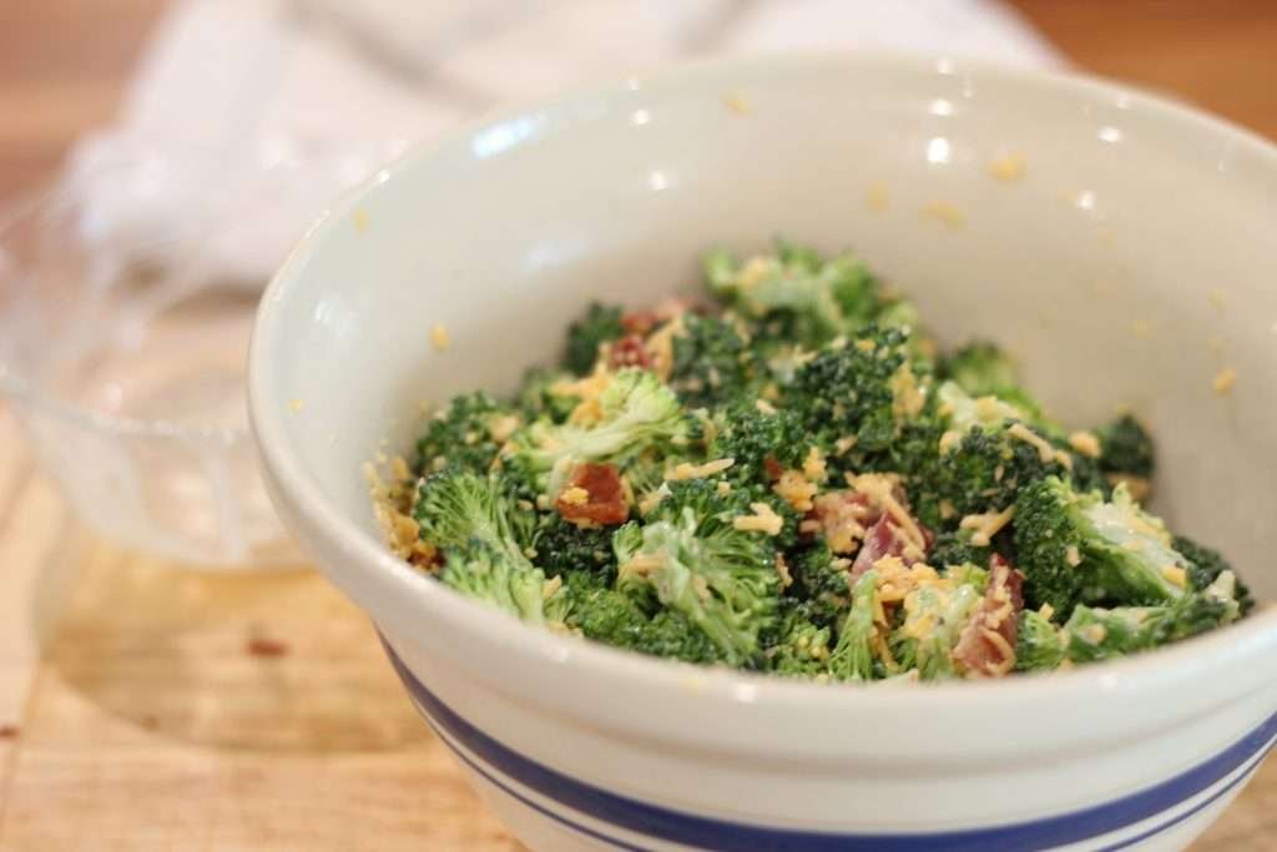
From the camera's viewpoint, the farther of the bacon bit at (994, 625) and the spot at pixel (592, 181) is the spot at pixel (592, 181).
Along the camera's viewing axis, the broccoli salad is 394 millimeters out.
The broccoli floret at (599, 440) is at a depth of 402 millimeters.
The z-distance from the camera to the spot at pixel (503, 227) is 452 millimeters.
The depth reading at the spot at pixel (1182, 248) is 437 millimeters.
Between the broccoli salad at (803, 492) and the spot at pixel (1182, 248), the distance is 112 millimeters.
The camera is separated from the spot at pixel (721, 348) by 436 millimeters.
